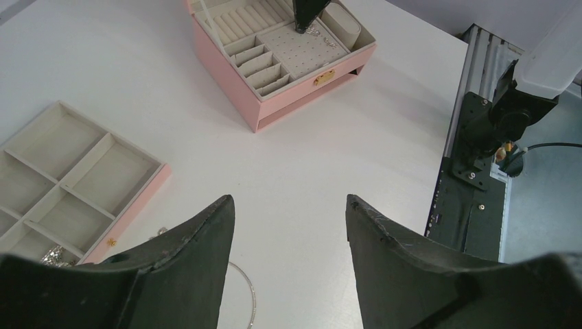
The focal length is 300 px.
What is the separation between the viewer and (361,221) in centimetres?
11.4

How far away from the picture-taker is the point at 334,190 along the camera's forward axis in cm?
44.1

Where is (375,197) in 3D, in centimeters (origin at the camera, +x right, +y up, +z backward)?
(12.6, -4.9, -45.1)

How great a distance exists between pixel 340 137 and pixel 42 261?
1.361ft

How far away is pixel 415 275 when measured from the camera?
6.5cm

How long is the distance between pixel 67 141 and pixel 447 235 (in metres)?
0.55

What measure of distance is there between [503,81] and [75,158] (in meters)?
0.60

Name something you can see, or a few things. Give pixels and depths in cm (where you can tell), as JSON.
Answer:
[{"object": "wire hoop", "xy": [252, 296]}, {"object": "compartment tray", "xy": [137, 199], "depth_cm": 35.3}]

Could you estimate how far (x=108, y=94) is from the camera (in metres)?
0.42

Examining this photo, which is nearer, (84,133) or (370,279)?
(370,279)

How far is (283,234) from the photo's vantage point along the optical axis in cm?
40.1

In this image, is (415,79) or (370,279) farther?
(415,79)

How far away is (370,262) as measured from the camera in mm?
101

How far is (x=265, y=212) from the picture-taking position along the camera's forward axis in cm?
40.7

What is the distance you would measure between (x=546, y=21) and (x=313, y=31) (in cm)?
52.9

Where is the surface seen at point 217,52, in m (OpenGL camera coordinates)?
(-0.104, 0.156, -0.404)

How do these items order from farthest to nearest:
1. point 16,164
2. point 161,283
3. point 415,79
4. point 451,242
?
point 415,79 > point 451,242 > point 16,164 > point 161,283

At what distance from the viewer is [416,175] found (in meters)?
0.48
